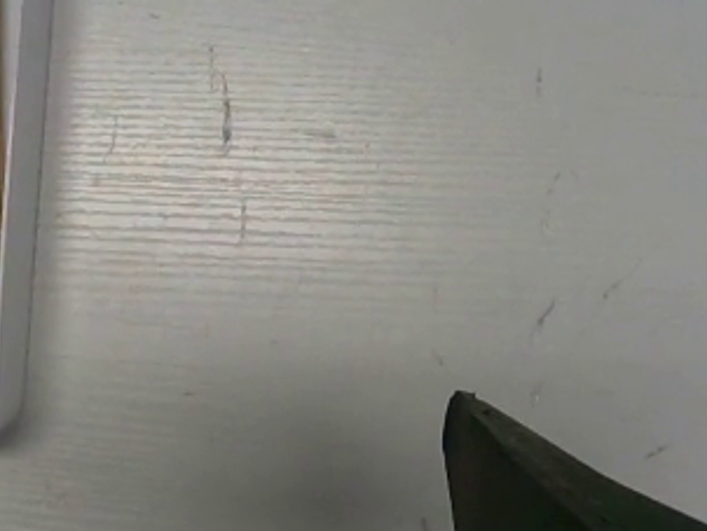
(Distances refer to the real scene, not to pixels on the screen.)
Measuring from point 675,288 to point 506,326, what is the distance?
0.191 feet

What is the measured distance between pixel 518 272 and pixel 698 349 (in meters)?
0.067

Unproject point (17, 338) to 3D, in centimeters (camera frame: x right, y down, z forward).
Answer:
(-11.2, 2.4, 29.6)

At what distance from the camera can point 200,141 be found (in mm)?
309

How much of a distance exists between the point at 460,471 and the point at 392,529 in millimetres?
179

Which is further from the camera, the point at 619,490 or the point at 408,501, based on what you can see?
the point at 408,501

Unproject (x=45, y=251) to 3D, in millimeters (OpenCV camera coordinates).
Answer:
(-105, -5, 304)

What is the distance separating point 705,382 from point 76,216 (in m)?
0.221

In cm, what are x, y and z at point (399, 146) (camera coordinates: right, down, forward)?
(1.5, -4.0, 31.6)

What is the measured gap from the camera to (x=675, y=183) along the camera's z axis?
1.065 feet

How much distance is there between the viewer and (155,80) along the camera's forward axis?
30.8 centimetres

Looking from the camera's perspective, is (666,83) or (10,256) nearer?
(10,256)

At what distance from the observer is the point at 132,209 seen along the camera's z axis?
30.7 centimetres

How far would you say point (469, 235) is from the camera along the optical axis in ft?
1.042

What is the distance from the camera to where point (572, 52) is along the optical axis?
322 mm

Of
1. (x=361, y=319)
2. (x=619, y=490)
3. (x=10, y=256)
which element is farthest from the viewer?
(x=361, y=319)

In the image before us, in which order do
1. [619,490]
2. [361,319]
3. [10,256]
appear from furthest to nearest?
1. [361,319]
2. [10,256]
3. [619,490]

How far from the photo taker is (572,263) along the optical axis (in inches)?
12.63

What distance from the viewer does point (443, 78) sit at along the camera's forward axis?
1.042ft

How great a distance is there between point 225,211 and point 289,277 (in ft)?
0.101

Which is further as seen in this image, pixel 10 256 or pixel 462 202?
pixel 462 202

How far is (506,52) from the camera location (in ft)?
1.048
